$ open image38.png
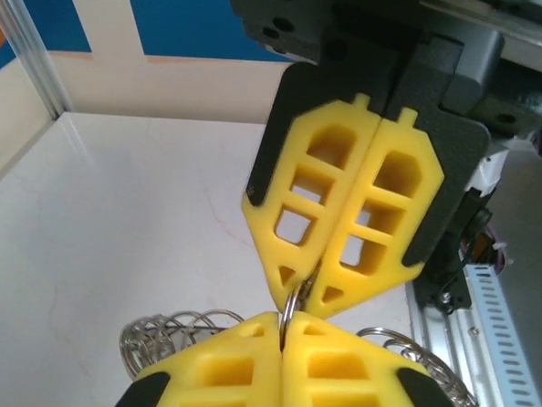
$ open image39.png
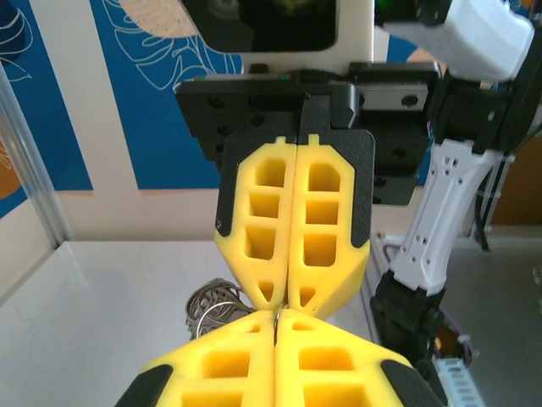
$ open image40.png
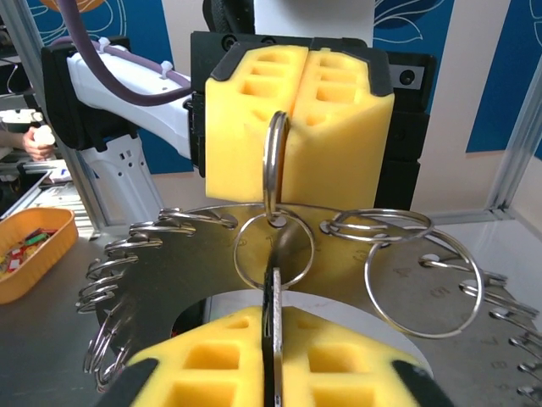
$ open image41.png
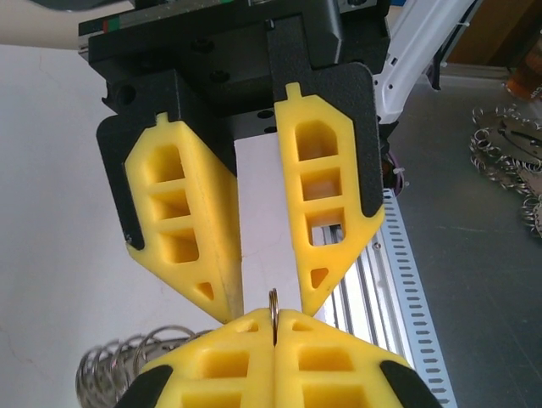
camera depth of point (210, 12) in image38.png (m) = 0.633
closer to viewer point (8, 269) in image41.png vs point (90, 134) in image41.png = point (8, 269) in image41.png
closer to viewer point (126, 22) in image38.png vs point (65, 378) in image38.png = point (65, 378) in image38.png
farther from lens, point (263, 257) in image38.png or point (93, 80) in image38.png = point (93, 80) in image38.png
